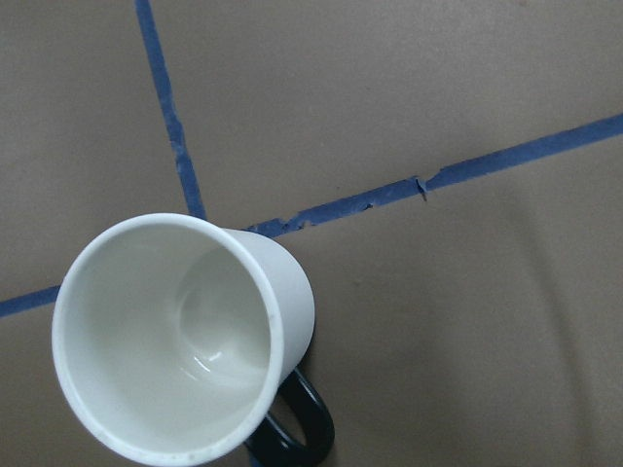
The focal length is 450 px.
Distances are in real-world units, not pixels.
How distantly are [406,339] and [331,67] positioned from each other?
0.499 feet

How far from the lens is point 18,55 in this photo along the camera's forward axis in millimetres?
290

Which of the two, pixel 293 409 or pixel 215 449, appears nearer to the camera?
pixel 215 449

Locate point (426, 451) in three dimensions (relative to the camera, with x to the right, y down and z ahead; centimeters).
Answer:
(5.8, 11.3, 23.1)

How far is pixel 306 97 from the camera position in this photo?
9.86 inches

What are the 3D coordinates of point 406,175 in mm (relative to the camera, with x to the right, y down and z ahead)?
(49, -30, 238)

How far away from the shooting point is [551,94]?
0.738ft

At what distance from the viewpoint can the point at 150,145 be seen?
269 millimetres

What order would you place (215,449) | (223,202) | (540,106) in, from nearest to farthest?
(215,449) < (540,106) < (223,202)

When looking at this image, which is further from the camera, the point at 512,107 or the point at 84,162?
the point at 84,162

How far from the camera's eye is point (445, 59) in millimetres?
236

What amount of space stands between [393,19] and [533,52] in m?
0.074

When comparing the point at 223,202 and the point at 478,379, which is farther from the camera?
the point at 223,202

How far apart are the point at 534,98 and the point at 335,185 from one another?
110mm

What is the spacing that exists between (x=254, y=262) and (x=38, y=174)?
200mm

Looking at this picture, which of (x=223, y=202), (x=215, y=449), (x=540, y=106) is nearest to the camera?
(x=215, y=449)

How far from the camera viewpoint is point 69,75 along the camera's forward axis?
28.2cm

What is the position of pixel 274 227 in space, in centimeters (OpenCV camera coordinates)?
(-2.2, -0.3, 25.2)

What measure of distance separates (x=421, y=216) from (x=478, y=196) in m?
0.030

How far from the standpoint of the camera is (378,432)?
0.236m

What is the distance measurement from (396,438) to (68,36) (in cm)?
30.8

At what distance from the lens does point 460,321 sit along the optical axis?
230 mm

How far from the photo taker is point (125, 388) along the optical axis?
0.195 m
